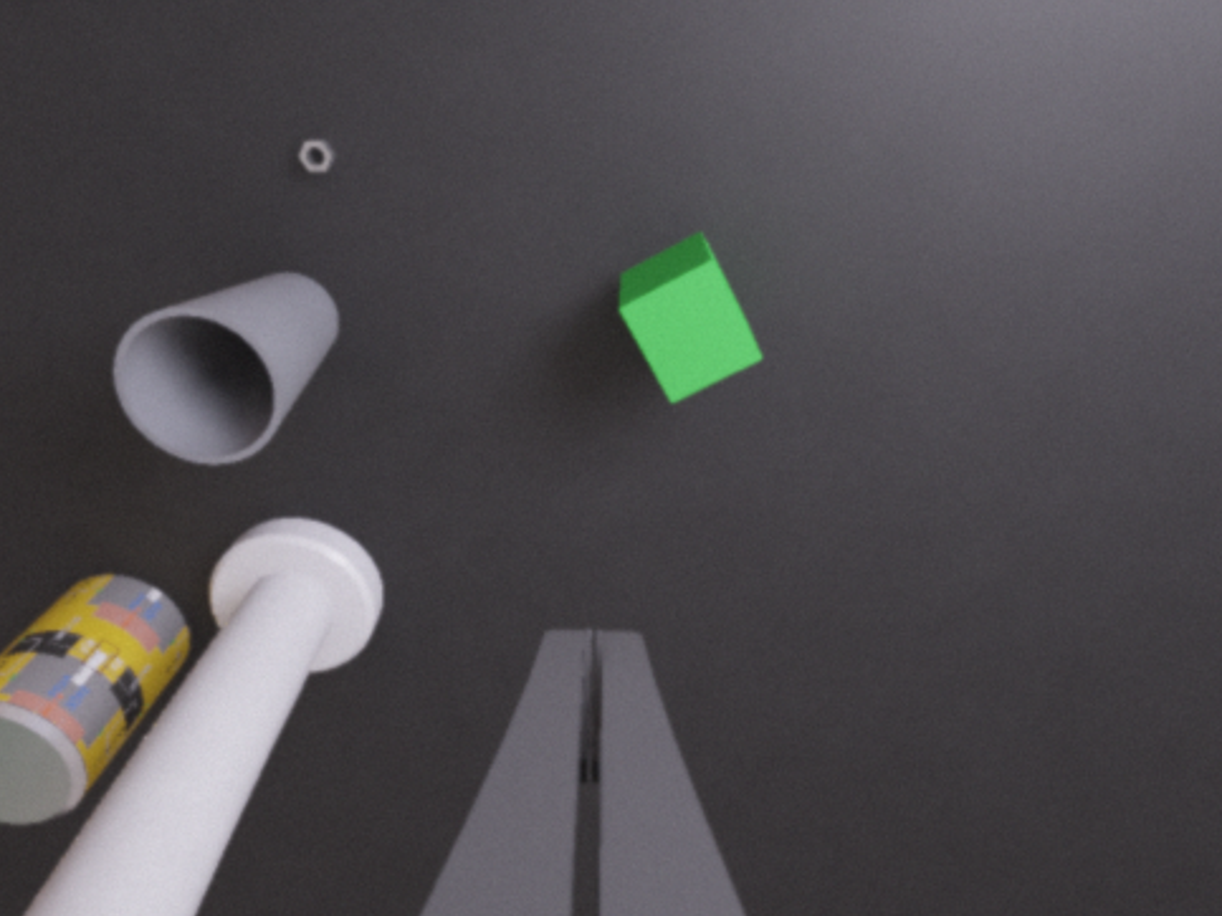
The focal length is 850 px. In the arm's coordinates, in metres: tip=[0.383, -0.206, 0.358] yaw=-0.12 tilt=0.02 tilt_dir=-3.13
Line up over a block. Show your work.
Block: pixel (686, 317)
Going straight down, the gripper lands at: (618, 260)
Offset right in the image ≈ 0.029 m
Offset up in the image ≈ -0.010 m
Image right, in the arm's axes = (cos(yaw), sin(yaw)) = (cos(-0.12), sin(-0.12)) = (0.993, -0.120)
Image up, in the arm's axes = (-sin(yaw), cos(yaw)) = (0.120, 0.993)
Move = offset right × image right + offset up × image up = 0.029 × (0.993, -0.120) + (-0.010) × (0.120, 0.993) = (0.028, -0.013) m
Target = tip + move = (0.383, -0.206) + (0.028, -0.013) = (0.411, -0.219) m
Distance to move = √(0.028² + (-0.013)²) = 0.031 m
Already lined up (within 0.02 m)? 0.031 ≥ 0.02, so no
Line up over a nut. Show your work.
Nut: pixel (309, 163)
Going straight down, the gripper lands at: (618, 260)
Offset right in the image ≈ -0.142 m
Offset up in the image ≈ 0.041 m
Image right, in the arm's axes = (cos(yaw), sin(yaw)) = (cos(-0.12), sin(-0.12)) = (0.993, -0.120)
Image up, in the arm's axes = (-sin(yaw), cos(yaw)) = (0.120, 0.993)
Move = offset right × image right + offset up × image up = -0.142 × (0.993, -0.120) + 0.041 × (0.120, 0.993) = (-0.136, 0.058) m
Target = tip + move = (0.383, -0.206) + (-0.136, 0.058) = (0.247, -0.148) m
Distance to move = √((-0.136)² + 0.058²) = 0.148 m
Already lined up (within 0.02 m)? 0.148 ≥ 0.02, so no
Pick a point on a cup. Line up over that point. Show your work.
Cup: pixel (216, 373)
Going straight down, the gripper lands at: (618, 260)
Offset right in the image ≈ -0.180 m
Offset up in the image ≈ -0.049 m
Image right, in the arm's axes = (cos(yaw), sin(yaw)) = (cos(-0.12), sin(-0.12)) = (0.993, -0.120)
Image up, in the arm's axes = (-sin(yaw), cos(yaw)) = (0.120, 0.993)
Move = offset right × image right + offset up × image up = -0.180 × (0.993, -0.120) + (-0.049) × (0.120, 0.993) = (-0.185, -0.027) m
Target = tip + move = (0.383, -0.206) + (-0.185, -0.027) = (0.198, -0.233) m
Distance to move = √((-0.185)² + (-0.027)²) = 0.187 m
Already lined up (within 0.02 m)? 0.187 ≥ 0.02, so no
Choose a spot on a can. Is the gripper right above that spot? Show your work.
Can: pixel (56, 702)
Going straight down, the gripper lands at: (618, 260)
Offset right in the image ≈ -0.253 m
Offset up in the image ≈ -0.196 m
Image right, in the arm's axes = (cos(yaw), sin(yaw)) = (cos(-0.12), sin(-0.12)) = (0.993, -0.120)
Image up, in the arm's axes = (-sin(yaw), cos(yaw)) = (0.120, 0.993)
Move = offset right × image right + offset up × image up = -0.253 × (0.993, -0.120) + (-0.196) × (0.120, 0.993) = (-0.275, -0.164) m
Target = tip + move = (0.383, -0.206) + (-0.275, -0.164) = (0.108, -0.370) m
Distance to move = √((-0.275)² + (-0.164)²) = 0.320 m
Lined up (within 0.02 m)? 0.320 ≥ 0.02, so no
